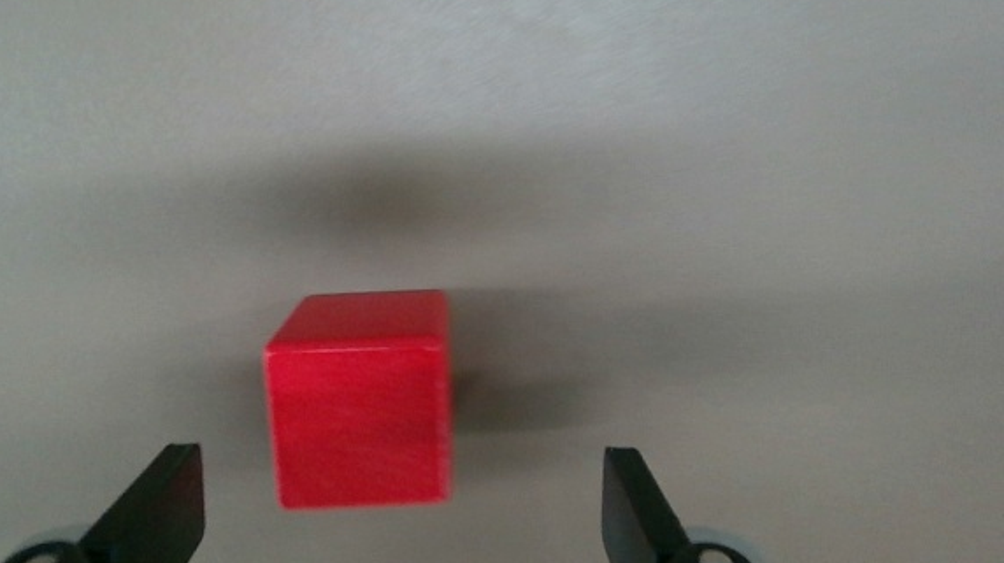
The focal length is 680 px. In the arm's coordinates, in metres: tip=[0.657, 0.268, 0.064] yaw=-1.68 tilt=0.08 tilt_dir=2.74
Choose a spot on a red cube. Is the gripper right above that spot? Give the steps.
Red cube: at (360, 397)
Spot straight below the gripper: (413, 407)
Offset right in the image ≈ -0.014 m
Offset up in the image ≈ 0.003 m
Image right, in the arm's axes = (cos(yaw), sin(yaw)) = (cos(-1.68), sin(-1.68)) = (-0.109, -0.994)
Image up, in the arm's axes = (-sin(yaw), cos(yaw)) = (0.994, -0.109)
Move = offset right · image right + offset up · image up = -0.014 · (-0.109, -0.994) + 0.003 · (0.994, -0.109) = (0.005, 0.014) m
New position = tip + move = (0.657, 0.268) + (0.005, 0.014) = (0.662, 0.282) m
Distance to move = √(0.005² + 0.014²) = 0.015 m
Lined up (within 0.02 m)? 0.015 < 0.02, so yes
